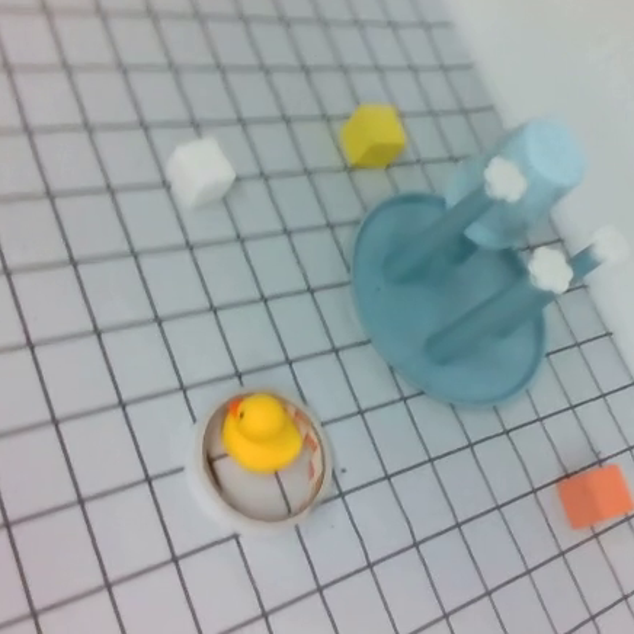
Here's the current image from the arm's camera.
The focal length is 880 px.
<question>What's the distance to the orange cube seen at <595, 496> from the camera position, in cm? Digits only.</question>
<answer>66.0</answer>
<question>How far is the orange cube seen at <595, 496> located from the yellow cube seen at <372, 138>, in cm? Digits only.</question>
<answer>32.1</answer>
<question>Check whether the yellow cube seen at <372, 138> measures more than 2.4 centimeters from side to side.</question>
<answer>Yes</answer>
